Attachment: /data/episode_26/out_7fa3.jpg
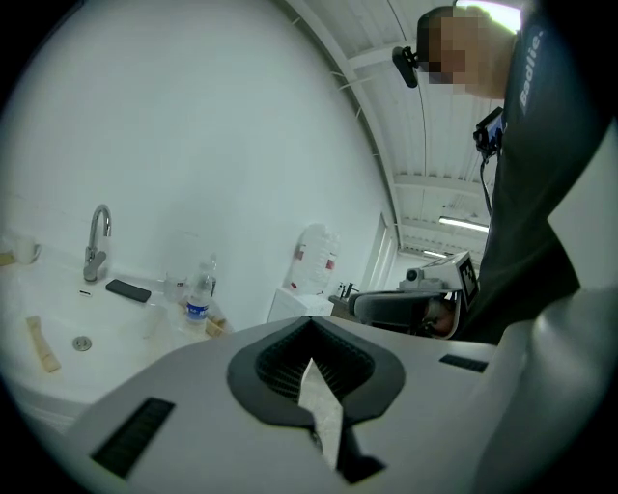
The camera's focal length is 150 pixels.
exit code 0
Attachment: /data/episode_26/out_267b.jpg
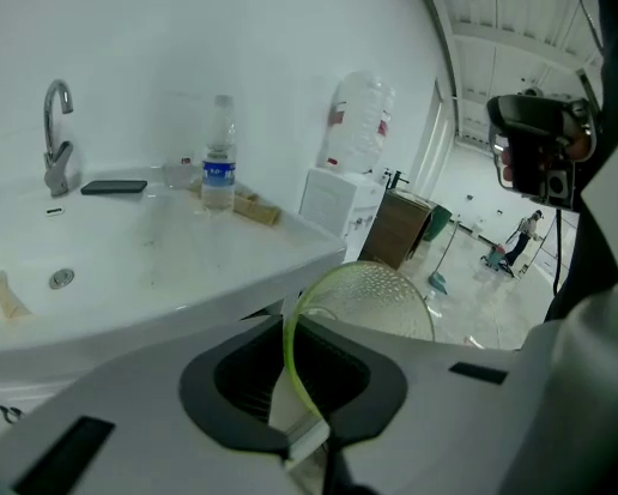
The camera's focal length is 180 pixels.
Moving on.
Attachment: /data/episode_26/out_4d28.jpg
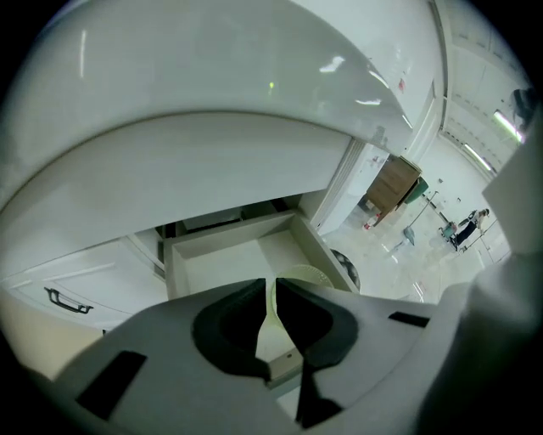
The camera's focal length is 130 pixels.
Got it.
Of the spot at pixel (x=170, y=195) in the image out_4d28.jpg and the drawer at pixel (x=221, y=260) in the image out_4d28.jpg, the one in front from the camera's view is the spot at pixel (x=170, y=195) in the image out_4d28.jpg.
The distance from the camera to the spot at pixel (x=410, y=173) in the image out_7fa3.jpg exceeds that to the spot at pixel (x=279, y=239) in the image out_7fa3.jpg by 1.2 m.
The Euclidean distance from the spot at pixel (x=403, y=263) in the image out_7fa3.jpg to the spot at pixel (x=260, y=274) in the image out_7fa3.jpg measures 5.1 m.
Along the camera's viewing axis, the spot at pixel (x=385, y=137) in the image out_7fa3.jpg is 1.7 m out.
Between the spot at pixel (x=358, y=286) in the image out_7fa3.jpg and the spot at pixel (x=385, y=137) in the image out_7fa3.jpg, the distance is 2.2 m.
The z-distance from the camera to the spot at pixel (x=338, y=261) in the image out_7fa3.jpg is 1.6 m.
